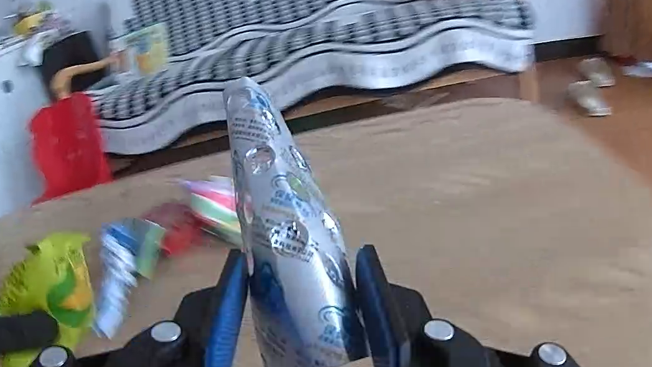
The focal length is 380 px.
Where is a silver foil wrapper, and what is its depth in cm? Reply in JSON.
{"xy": [308, 328], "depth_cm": 9.5}
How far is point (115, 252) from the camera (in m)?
0.35
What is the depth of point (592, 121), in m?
1.14
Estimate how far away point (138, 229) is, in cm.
39.7
